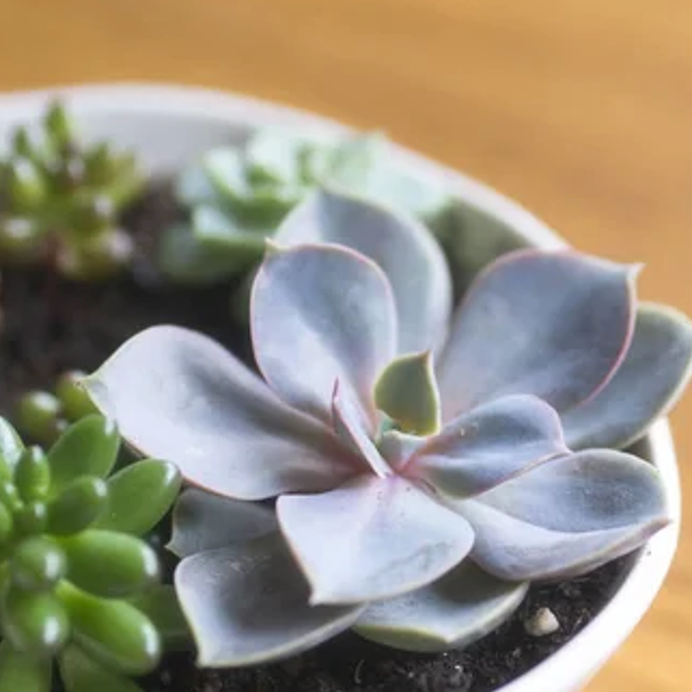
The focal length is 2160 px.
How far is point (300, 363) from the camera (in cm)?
39.1
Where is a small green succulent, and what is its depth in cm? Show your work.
Pixel: (277, 190)
Edges: (164, 233), (430, 175)
Apparent size = √((430 - 164)² + (233 - 175)²) = 272 px
Real size ≈ 5.7 cm
Depth = focal length · real size / apparent size = 2160 · 5.7 / 272 = 45.3 cm
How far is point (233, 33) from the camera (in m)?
0.617
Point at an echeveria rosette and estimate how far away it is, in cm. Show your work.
Pixel: (395, 440)
Edges: (180, 501), (688, 371)
Apparent size = √((688 - 180)² + (501 - 371)²) = 524 px
Real size ≈ 9.3 cm
Depth = focal length · real size / apparent size = 2160 · 9.3 / 524 = 38.3 cm
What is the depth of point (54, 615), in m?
0.351
